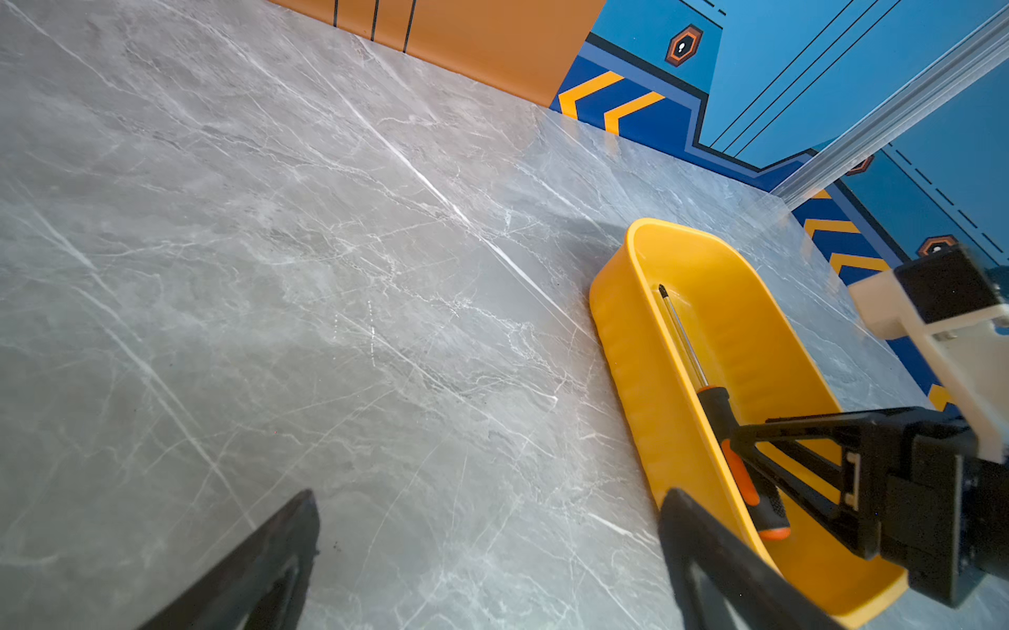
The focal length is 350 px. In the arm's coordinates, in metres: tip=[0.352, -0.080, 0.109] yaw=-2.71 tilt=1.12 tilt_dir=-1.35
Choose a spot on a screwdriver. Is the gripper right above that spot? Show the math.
Screwdriver: at (762, 497)
Where the gripper would land: (410, 540)
Gap right in the picture ≈ 0.235 m
Gap up in the picture ≈ 0.027 m
Picture right, in the arm's axes = (cos(yaw), sin(yaw)) = (cos(-2.71), sin(-2.71)) = (-0.908, -0.418)
Picture up, in the arm's axes = (-sin(yaw), cos(yaw)) = (0.418, -0.908)
Move = gap right * picture right + gap up * picture up = 0.235 * (-0.908, -0.418) + 0.027 * (0.418, -0.908) = (-0.202, -0.123) m
New position = tip + move = (0.352, -0.080) + (-0.202, -0.123) = (0.150, -0.203) m
Length of the move = sqrt((-0.202)^2 + (-0.123)^2) = 0.237 m
Lined up (within 0.02 m)? 0.237 >= 0.02, so no
